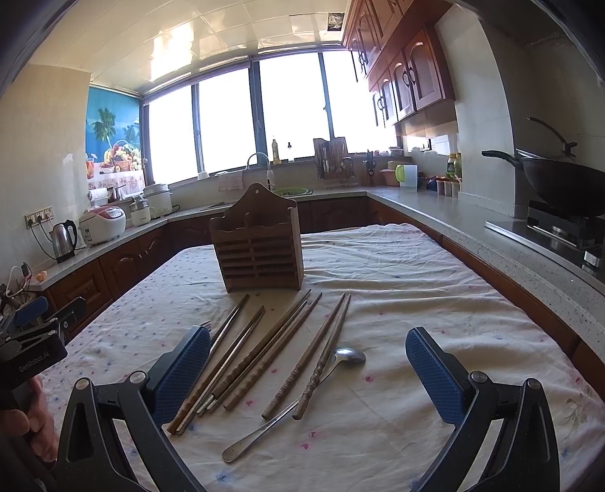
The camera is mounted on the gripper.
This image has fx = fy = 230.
1. Let me know the depth of the point at (240, 120).
Approximately 74.9 inches.
2. Find the distance between the wooden slatted utensil holder at pixel (261, 250) and the camera.
Approximately 15.1 inches.
3. Is the steel spoon at pixel (349, 356) nearer the camera than the point at (212, 206), or is it the reverse?
The steel spoon at pixel (349, 356).
4. Assess if the point at (216, 145) is at a larger distance from the camera than the point at (350, 276). Yes or no?
Yes.
5. Distance of the point at (298, 366) from the lens?
Approximately 9.0 inches.
